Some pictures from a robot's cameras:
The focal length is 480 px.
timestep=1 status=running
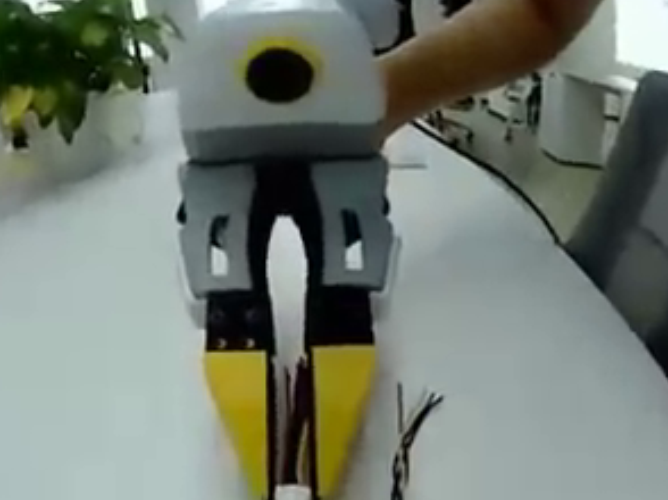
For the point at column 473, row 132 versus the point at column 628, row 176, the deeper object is the point at column 473, row 132.
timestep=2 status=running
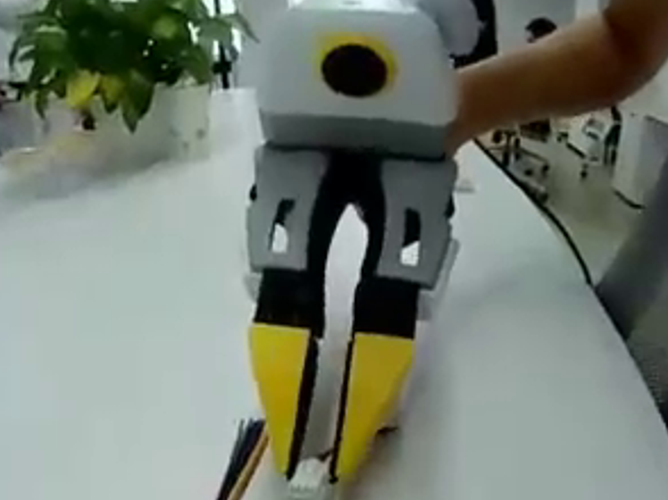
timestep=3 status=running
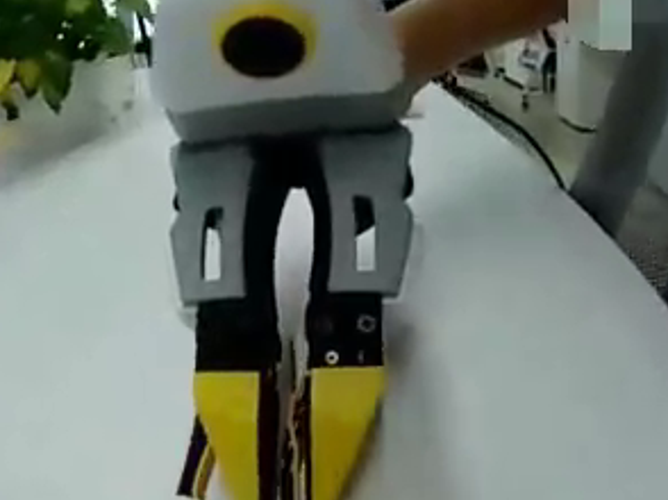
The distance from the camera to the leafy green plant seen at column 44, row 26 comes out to 20.4 in.
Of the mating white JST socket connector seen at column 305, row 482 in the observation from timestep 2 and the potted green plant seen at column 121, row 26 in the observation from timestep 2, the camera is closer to the mating white JST socket connector.
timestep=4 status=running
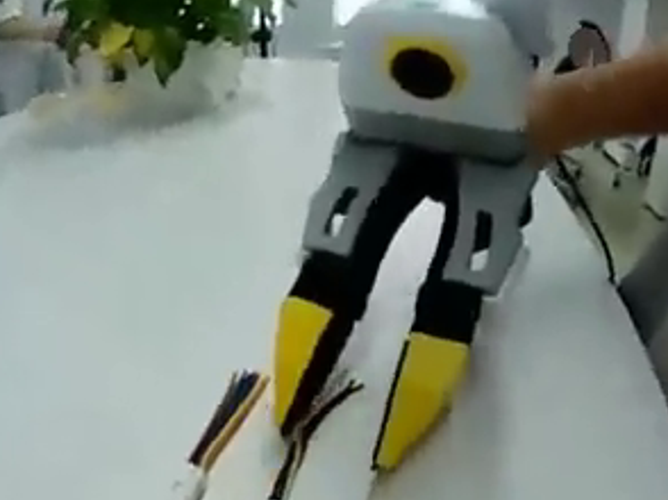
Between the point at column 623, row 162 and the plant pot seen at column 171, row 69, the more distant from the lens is the point at column 623, row 162.
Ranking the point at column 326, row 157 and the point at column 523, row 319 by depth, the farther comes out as the point at column 326, row 157.
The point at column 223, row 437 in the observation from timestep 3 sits 5.0 in from the camera.
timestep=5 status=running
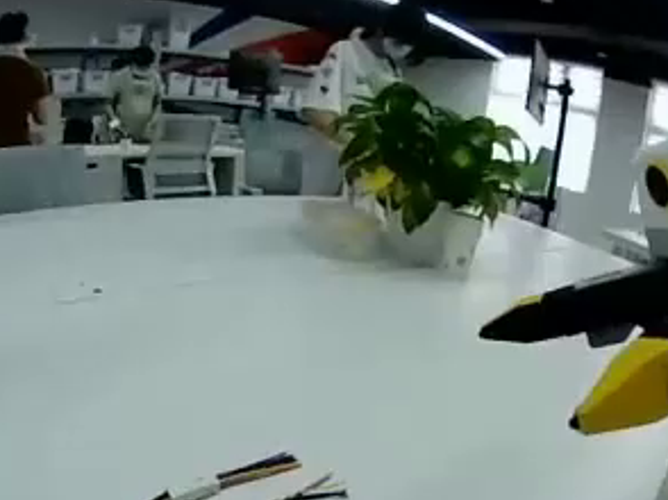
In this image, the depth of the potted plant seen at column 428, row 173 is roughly 31.8 in.
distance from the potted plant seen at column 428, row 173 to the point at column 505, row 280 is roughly 10.6 in
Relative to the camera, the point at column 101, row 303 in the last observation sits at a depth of 20.4 in.
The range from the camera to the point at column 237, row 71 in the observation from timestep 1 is 6.1 in.
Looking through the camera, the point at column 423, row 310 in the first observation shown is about 11.4 in away.
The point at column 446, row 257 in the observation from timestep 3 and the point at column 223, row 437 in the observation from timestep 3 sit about 6.5 in from each other.
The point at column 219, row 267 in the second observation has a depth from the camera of 14.6 in.
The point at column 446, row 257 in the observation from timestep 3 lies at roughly 10.0 in from the camera.
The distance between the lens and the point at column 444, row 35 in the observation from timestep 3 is 10.1 in.
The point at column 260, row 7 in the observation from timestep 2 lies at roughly 193.5 in from the camera.
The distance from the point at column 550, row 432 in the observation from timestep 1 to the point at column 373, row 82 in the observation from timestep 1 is 6.6 in.
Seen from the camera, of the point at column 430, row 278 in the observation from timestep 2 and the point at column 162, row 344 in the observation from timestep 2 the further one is the point at column 162, row 344 in the observation from timestep 2.
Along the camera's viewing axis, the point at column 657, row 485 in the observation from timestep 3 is 4.8 in out.
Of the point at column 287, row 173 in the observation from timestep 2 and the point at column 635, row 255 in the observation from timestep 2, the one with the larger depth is the point at column 635, row 255 in the observation from timestep 2.
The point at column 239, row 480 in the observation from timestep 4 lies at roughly 6.3 in from the camera.
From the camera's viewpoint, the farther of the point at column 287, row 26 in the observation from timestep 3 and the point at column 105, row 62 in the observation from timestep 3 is the point at column 105, row 62 in the observation from timestep 3.
